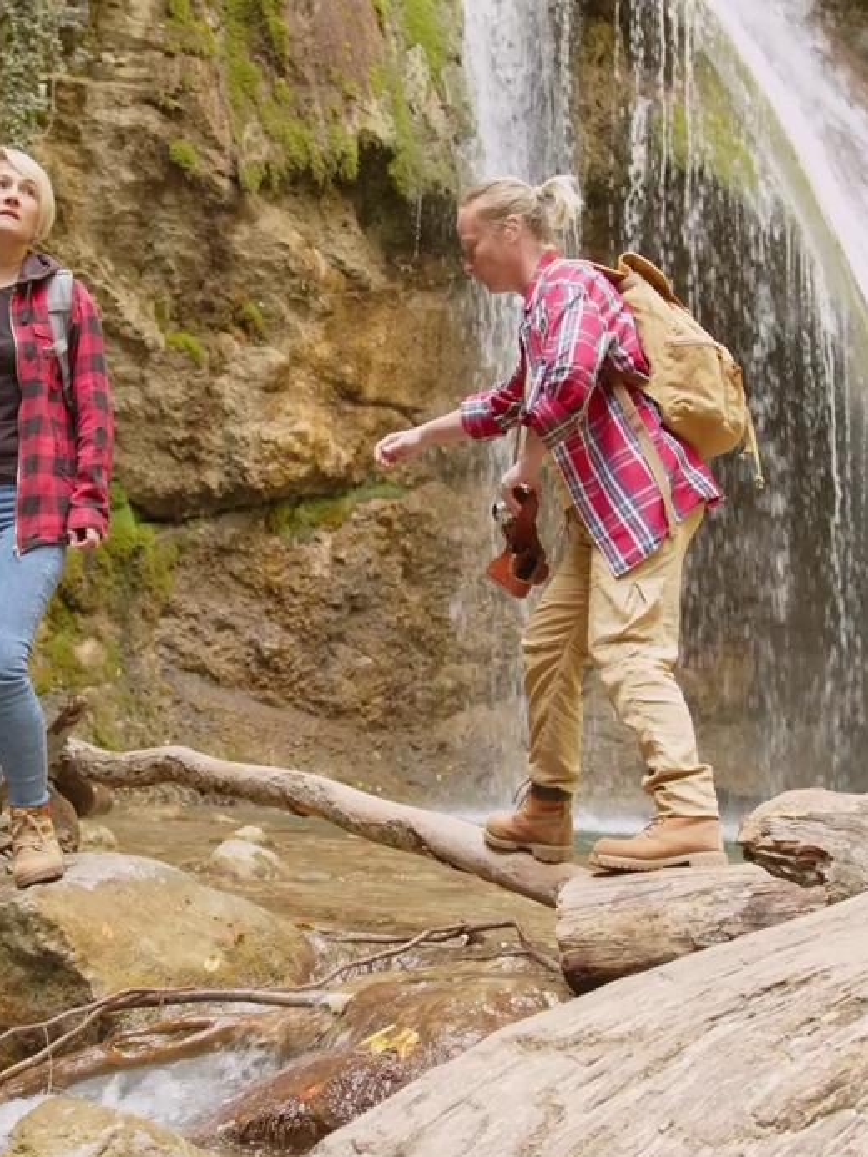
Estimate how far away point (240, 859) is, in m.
5.62
